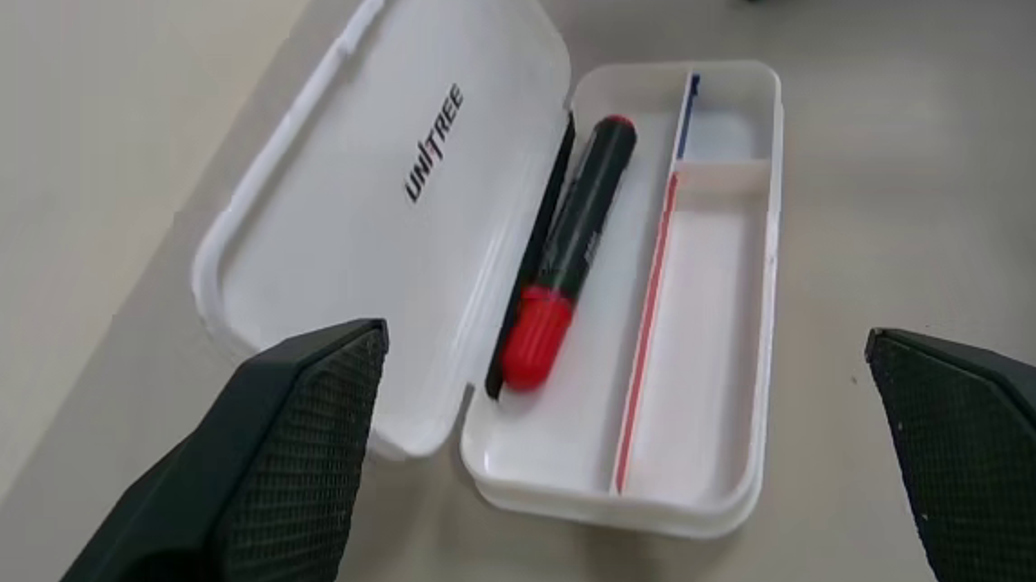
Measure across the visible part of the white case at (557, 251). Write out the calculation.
Real size ~ 15.4 cm
Opposite edges: (293, 107), (768, 367)
Apparent size = sqrt((768 - 293)**2 + (367 - 107)**2) = 542 px
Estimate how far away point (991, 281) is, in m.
0.230
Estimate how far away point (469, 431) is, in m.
0.218
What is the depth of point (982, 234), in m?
0.241
